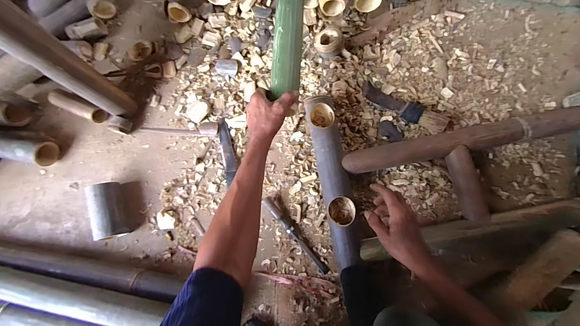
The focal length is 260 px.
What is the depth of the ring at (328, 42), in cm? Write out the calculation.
Opposite edges: (329, 26), (329, 58)
Actual span across the line of sight: about 8.7 cm
Span in pixels = 58 - 26 = 32 px
Depth = focal length * actual span / span in pixels = 260 * 8.7 / 32 = 70.7 cm
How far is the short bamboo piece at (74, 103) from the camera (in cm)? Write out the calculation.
Opposite edges: (48, 93), (107, 119)
Actual span across the line of sight: about 19.0 cm
Span in pixels = sqrt((107 - 48)^2 + (119 - 93)^2) = 64 px
Depth = focal length * actual span / span in pixels = 260 * 19.0 / 64 = 77.2 cm
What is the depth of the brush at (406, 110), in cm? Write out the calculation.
Opposite edges: (362, 88), (445, 127)
Actual span across the line of sight: about 24.4 cm
Span in pixels = sqrt((445 - 362)^2 + (127 - 88)^2) = 92 px
Depth = focal length * actual span / span in pixels = 260 * 24.4 / 92 = 69.0 cm
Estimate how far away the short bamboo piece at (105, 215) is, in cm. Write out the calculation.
Opposite edges: (101, 182), (112, 237)
Actual span across the line of sight: about 15.0 cm
Span in pixels = sqrt((112 - 101)^2 + (237 - 182)^2) = 56 px
Depth = focal length * actual span / span in pixels = 260 * 15.0 / 56 = 69.6 cm
